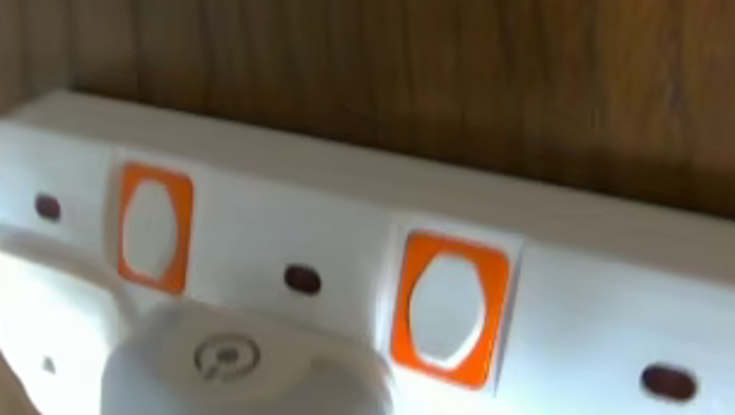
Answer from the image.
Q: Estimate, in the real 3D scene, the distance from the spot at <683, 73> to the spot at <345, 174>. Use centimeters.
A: 5.1 centimeters
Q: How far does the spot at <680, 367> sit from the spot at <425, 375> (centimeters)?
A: 3.6 centimeters
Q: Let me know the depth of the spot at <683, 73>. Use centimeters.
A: 11.1 centimeters
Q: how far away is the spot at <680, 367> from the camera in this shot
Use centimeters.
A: 10.5 centimeters
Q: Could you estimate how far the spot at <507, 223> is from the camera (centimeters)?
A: 11.5 centimeters
